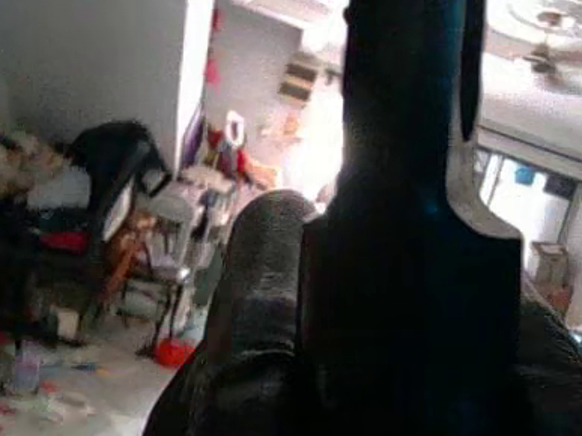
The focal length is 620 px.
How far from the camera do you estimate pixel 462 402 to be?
5.9 centimetres

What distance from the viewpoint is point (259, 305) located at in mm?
68

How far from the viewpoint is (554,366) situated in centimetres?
6.2

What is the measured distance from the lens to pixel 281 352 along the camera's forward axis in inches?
2.55
